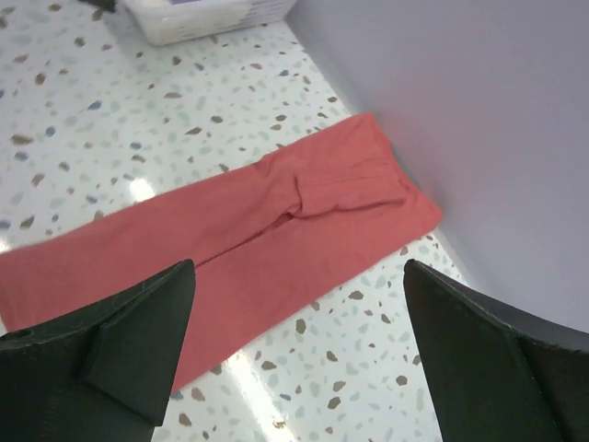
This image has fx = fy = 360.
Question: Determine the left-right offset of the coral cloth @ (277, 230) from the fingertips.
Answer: Left by 36mm

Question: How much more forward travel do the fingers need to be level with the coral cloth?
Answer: Roughly 267mm

